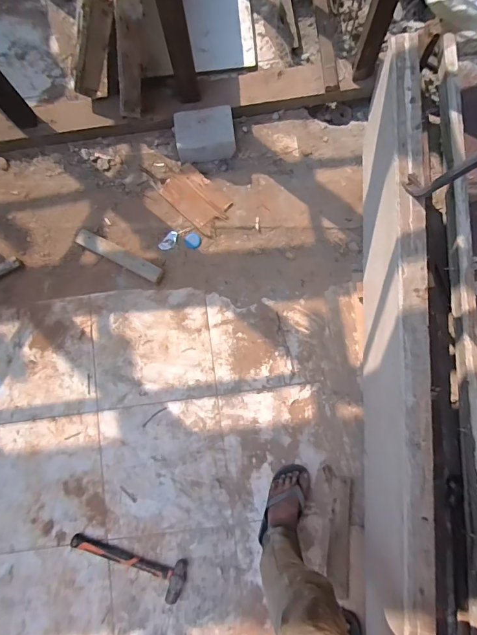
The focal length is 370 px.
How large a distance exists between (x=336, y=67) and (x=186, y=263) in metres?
0.83

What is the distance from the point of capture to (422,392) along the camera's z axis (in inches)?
29.15

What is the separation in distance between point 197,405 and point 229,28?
1.35m

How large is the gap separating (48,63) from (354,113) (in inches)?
45.72

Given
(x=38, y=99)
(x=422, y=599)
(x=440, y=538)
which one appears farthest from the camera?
(x=38, y=99)

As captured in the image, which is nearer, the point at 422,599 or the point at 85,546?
the point at 422,599

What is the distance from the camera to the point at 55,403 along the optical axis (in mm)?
1263

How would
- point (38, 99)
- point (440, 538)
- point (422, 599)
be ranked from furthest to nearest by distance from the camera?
point (38, 99) → point (440, 538) → point (422, 599)

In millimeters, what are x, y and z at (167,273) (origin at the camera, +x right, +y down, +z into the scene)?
(-243, -151, 1288)

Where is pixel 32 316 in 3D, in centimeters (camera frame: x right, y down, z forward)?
(-72.5, -0.4, 131.6)

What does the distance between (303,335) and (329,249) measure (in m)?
0.30

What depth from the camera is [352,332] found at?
1.23 m

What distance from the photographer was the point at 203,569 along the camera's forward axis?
1.14 metres

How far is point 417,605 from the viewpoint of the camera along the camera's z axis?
0.69 m

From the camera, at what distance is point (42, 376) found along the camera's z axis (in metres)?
1.26

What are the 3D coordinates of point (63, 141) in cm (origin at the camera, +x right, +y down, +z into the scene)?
(-62.5, -63.1, 133.8)

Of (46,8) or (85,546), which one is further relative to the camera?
(46,8)

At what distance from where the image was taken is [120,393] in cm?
121.5

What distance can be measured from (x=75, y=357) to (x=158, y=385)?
297 mm

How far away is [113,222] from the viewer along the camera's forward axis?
1317 millimetres

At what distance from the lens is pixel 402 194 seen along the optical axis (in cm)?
79.8

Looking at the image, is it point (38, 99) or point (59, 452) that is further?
point (38, 99)

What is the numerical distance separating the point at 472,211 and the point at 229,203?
2.433ft
